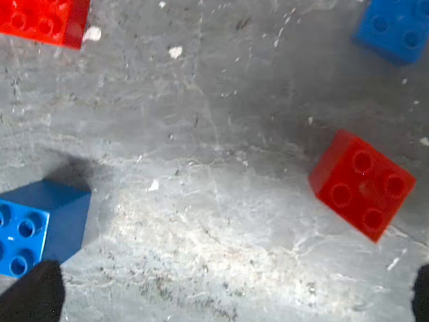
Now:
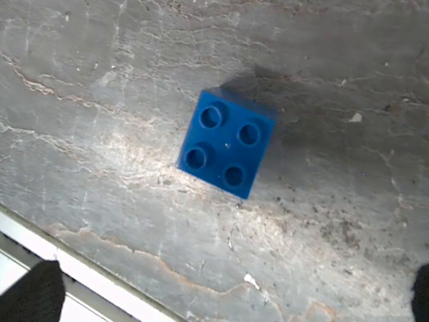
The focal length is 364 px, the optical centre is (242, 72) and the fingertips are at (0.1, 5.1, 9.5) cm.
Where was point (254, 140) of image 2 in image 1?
[30, 232]
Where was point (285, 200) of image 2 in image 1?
[107, 269]
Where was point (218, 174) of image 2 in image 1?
[7, 266]
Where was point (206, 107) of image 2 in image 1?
out of view
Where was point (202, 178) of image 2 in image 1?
out of view
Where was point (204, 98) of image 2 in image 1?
out of view
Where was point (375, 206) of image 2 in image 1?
[180, 259]
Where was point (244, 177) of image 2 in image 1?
[26, 265]
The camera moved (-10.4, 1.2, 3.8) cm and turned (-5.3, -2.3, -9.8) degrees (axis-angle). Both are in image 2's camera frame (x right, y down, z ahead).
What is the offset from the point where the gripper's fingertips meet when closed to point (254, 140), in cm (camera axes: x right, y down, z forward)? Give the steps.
Same point in image 1: (30, 232)
Lens distortion: small
Corrected for the turn = (30, 232) rotated by (5.3, 2.3, 9.8) degrees = (35, 156)
Parallax in x = 35 - 254 = -219 px
Pixels from centre = 35 - 242 = -207 px
Depth = (focal length · move right - pixels from centre · move ahead) / parallax = (364 · (-10.4) - (-207) · 3.8) / (-219) = (-3785.6 - (-786.6)) / (-219) = -2999 / (-219) = 13.7 cm
Right of the camera ≈ 0.4 cm
Down from the camera ≈ 2.4 cm
Offset = (right, down, depth) - fingertips = (0.4, 2.4, 13.7) - (0.1, 5.1, 9.5) = (0.3, -2.7, 4.2) cm
Between the fingers? no
